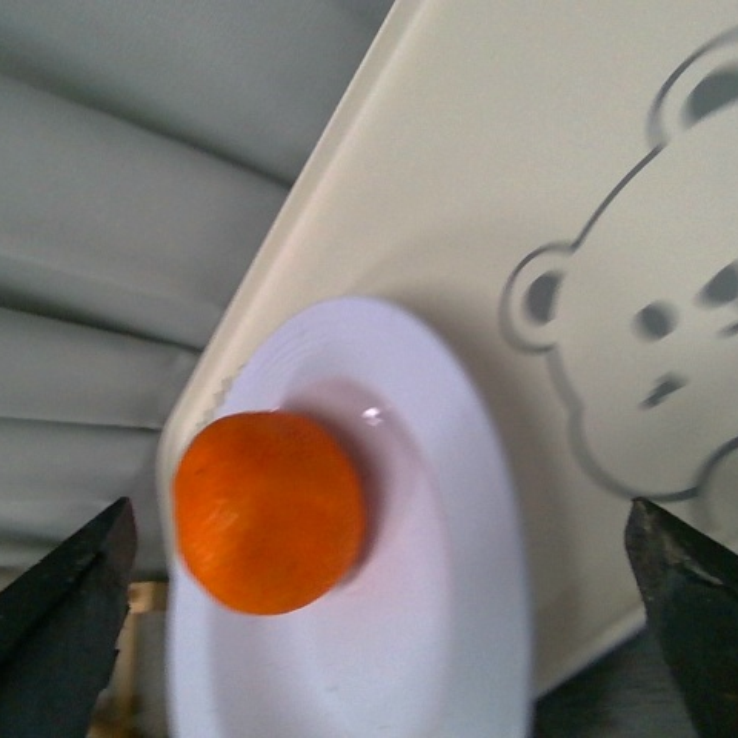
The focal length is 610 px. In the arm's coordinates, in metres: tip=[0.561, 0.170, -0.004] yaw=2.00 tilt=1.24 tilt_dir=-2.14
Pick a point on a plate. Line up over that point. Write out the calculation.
Plate: at (414, 649)
Going straight down, the gripper lands at: (661, 553)
Offset right in the image ≈ -0.092 m
Offset up in the image ≈ -0.023 m
Image right, in the arm's axes = (cos(yaw), sin(yaw)) = (cos(2.00), sin(2.00)) = (-0.416, 0.909)
Image up, in the arm's axes = (-sin(yaw), cos(yaw)) = (-0.909, -0.416)
Move = offset right × image right + offset up × image up = -0.092 × (-0.416, 0.909) + (-0.023) × (-0.909, -0.416) = (0.059, -0.074) m
Target = tip + move = (0.561, 0.170) + (0.059, -0.074) = (0.620, 0.096) m
Length of the move = √(0.059² + (-0.074)²) = 0.095 m
Already lined up (within 0.02 m)? 0.095 ≥ 0.02, so no
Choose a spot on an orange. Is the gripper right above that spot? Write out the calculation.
Orange: at (266, 488)
Going straight down, the gripper lands at: (661, 553)
Offset right in the image ≈ -0.096 m
Offset up in the image ≈ 0.025 m
Image right, in the arm's axes = (cos(yaw), sin(yaw)) = (cos(2.00), sin(2.00)) = (-0.416, 0.909)
Image up, in the arm's axes = (-sin(yaw), cos(yaw)) = (-0.909, -0.416)
Move = offset right × image right + offset up × image up = -0.096 × (-0.416, 0.909) + 0.025 × (-0.909, -0.416) = (0.017, -0.098) m
Target = tip + move = (0.561, 0.170) + (0.017, -0.098) = (0.578, 0.072) m
Length of the move = √(0.017² + (-0.098)²) = 0.099 m
Lined up (within 0.02 m)? 0.099 ≥ 0.02, so no
